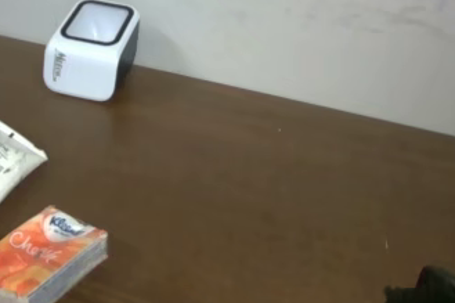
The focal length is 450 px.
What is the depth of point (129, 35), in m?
0.544
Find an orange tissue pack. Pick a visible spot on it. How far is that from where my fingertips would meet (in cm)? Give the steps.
Where the fingertips would meet: at (177, 290), depth: about 9.5 cm
Orange tissue pack: at (42, 258), depth: about 28.5 cm
Forward = object depth - fingertip depth = 28.5 - 9.5 = 19.0 cm
Right of the fingertips: about -8.7 cm
Down from the fingertips: about 4.9 cm
Distance = sqrt(forward^2 + right^2 + down^2) = sqrt(19.0^2 + (-8.7)^2 + 4.9^2) = 21.5 cm
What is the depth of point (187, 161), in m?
0.453
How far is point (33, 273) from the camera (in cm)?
27.3
